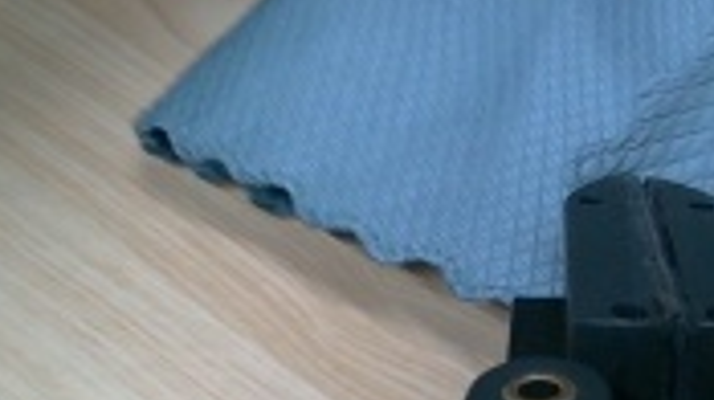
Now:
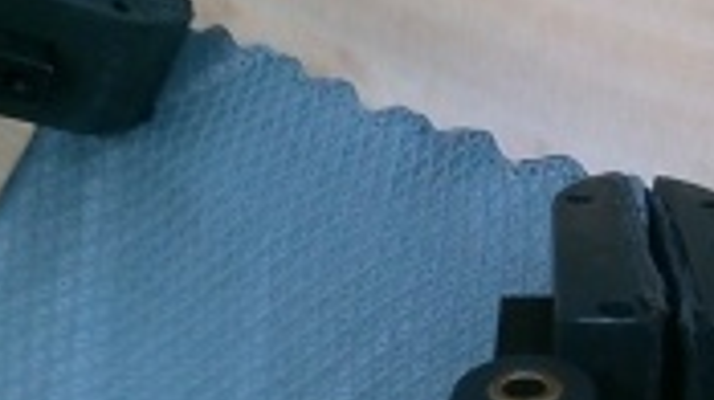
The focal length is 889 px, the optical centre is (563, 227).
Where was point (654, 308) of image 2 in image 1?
on the gripper
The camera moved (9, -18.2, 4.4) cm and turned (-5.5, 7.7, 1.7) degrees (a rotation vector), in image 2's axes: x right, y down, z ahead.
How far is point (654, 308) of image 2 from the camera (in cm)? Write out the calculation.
In image 1: it moves with the camera, so can't triangulate
Depth: about 8.2 cm
